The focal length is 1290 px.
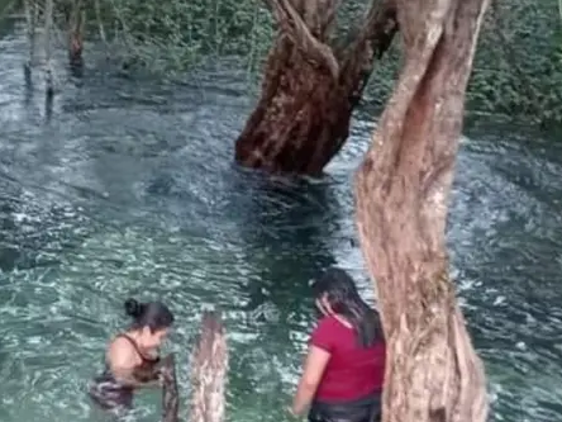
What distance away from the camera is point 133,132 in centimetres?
1754

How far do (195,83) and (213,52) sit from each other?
1128 millimetres

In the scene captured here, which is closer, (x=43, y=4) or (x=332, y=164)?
(x=332, y=164)

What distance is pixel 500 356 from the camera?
11.1 m

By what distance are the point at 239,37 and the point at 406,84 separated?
47.0ft

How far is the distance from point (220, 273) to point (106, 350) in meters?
2.40

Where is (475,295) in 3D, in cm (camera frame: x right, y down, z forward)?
(186, 81, 1245)

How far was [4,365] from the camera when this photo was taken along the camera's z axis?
10424 millimetres

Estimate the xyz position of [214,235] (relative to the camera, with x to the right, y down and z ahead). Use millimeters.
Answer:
(-709, 256, 13780)

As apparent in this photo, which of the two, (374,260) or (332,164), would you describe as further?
(332,164)

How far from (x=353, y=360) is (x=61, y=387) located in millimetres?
2791

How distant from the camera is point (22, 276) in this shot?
40.3 ft

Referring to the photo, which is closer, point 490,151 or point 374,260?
point 374,260

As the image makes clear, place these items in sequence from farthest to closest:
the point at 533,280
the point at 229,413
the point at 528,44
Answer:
the point at 528,44, the point at 533,280, the point at 229,413

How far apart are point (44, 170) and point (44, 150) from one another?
0.88 m

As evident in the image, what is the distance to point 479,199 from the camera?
15.5 meters

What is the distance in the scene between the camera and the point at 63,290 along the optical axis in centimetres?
1199

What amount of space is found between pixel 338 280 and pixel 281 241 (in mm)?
5553

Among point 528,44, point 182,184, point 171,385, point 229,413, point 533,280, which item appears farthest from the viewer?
point 528,44

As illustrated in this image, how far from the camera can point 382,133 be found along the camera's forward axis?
23.6 feet

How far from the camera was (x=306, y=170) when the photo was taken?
15.5 metres

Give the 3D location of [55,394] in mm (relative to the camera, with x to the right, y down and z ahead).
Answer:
(-1743, 1415, 9975)

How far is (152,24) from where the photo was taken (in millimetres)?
20842
